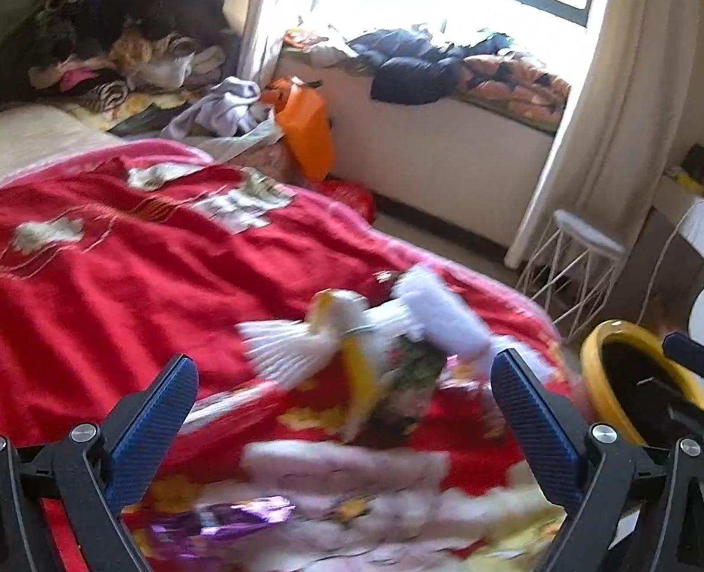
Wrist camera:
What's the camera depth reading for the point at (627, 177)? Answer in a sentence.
The camera is 1.08 m from the point at (627, 177).

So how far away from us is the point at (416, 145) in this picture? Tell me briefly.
1.53 m from the camera.

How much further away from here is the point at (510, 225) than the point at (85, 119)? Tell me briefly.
About 0.49 m further away.

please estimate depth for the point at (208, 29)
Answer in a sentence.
That's 1.34 m.

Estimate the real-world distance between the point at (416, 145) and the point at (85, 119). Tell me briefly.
Straight line: 1.43 m.

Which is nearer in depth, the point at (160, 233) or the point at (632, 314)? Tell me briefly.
The point at (160, 233), by the look of it.

